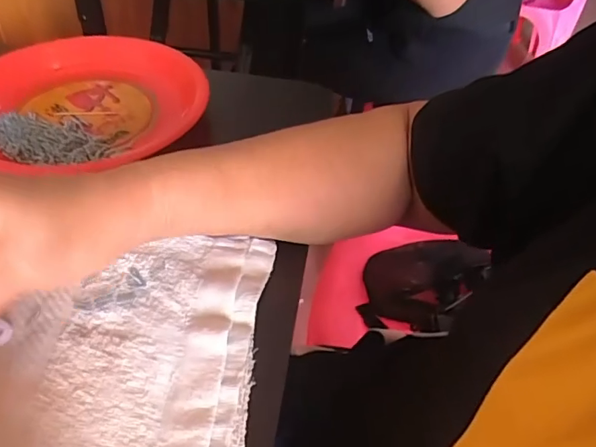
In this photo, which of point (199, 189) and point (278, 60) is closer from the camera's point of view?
point (199, 189)

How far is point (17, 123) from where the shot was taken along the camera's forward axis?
1.344 ft

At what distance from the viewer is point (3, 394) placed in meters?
0.25

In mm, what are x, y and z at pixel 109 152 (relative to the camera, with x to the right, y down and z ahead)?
(-161, -60, 401)

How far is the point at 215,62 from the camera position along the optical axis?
2.863 feet

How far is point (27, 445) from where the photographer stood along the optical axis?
23.2 centimetres

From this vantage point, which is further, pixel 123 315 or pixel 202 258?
pixel 202 258

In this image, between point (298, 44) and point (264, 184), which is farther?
point (298, 44)

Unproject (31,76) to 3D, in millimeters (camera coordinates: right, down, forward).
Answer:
(-262, -145, 451)

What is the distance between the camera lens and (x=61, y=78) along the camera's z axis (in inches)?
18.57

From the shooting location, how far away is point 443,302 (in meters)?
0.92

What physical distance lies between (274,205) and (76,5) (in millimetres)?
638

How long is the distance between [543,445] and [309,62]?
88.0 cm

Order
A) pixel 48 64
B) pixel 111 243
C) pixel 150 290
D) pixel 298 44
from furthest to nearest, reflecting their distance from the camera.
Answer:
pixel 298 44
pixel 48 64
pixel 150 290
pixel 111 243

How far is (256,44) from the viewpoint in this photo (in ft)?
2.85

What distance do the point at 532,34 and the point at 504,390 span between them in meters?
2.29

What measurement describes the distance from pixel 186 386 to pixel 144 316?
5.3 centimetres

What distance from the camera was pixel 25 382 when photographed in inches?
10.06

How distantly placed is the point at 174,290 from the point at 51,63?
0.31m

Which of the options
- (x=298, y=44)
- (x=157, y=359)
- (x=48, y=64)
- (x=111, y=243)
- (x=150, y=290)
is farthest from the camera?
(x=298, y=44)

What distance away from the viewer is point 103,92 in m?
0.47

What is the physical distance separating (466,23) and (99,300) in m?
0.86

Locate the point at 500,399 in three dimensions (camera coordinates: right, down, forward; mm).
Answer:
(88, 77, 231)
